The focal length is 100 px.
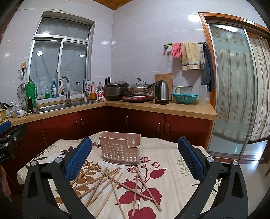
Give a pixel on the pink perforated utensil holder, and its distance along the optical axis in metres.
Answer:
(121, 147), 0.423 metres

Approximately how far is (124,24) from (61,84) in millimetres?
1574

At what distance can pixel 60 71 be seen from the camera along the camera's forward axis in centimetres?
127.2

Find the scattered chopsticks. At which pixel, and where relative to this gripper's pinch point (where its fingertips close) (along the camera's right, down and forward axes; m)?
(115, 184), offset (-0.075, 0.255, 0.189)

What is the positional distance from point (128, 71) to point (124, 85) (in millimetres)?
424

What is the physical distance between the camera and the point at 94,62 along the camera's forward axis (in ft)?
5.148

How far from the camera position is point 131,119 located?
1018mm

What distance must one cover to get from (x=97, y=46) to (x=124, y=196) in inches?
80.26

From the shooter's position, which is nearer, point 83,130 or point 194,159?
point 194,159

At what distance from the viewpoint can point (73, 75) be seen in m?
1.469

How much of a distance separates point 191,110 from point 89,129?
1.009 metres

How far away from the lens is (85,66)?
1624 mm

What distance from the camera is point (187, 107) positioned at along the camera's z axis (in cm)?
80.0

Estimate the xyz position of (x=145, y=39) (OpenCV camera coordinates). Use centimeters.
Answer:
(15.3, -106.5, 135.5)

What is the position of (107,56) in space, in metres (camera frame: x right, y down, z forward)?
(-0.523, -1.020, 1.785)

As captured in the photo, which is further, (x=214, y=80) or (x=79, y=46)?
(x=79, y=46)

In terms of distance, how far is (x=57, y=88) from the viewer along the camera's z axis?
116.5cm

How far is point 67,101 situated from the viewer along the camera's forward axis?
1174 mm

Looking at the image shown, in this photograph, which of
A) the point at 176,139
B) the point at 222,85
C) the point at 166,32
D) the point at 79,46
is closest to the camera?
the point at 176,139
